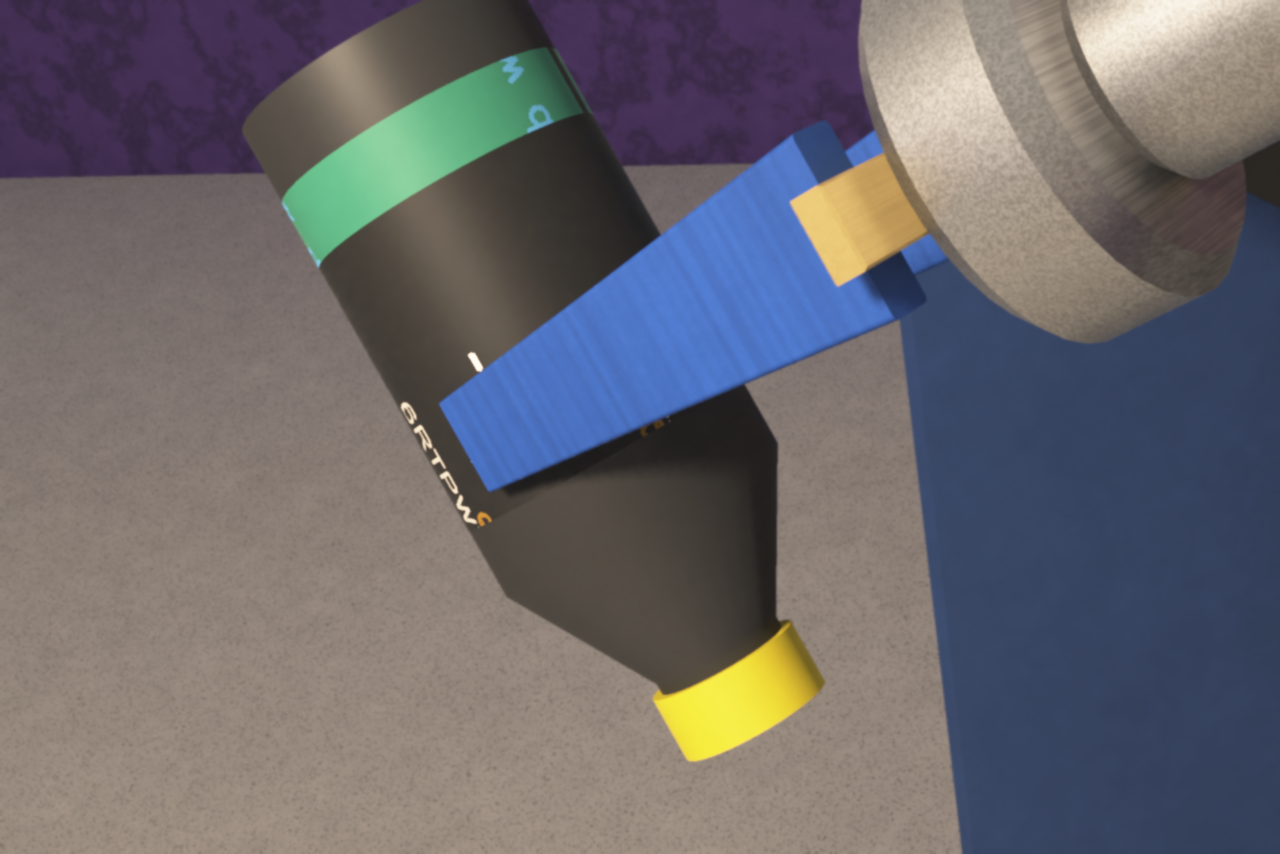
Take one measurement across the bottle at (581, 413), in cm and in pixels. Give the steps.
Real size ≈ 14.3 cm
Edge pixels: (364, 30), (761, 731)
Apparent size = √((761 - 364)² + (731 - 30)²) = 806 px
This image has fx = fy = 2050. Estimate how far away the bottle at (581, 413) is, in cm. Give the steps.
Depth = focal length × real size / apparent size = 2050 × 14.3 / 806 = 36.4 cm
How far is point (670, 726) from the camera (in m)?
0.383
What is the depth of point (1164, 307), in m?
0.305
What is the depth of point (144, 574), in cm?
255.9
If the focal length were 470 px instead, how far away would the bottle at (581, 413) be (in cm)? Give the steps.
Depth = focal length × real size / apparent size = 470 × 14.3 / 806 = 8.3 cm
